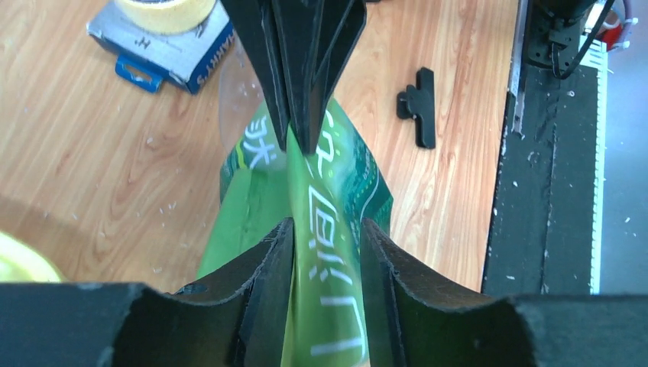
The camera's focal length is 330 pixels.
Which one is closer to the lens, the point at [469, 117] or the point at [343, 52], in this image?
the point at [343, 52]
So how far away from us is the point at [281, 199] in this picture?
19.2 cm
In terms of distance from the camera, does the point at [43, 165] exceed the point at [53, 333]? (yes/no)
yes
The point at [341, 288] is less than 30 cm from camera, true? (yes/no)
yes
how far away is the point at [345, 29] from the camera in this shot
16.7 cm
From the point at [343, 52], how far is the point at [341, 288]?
11.8 cm
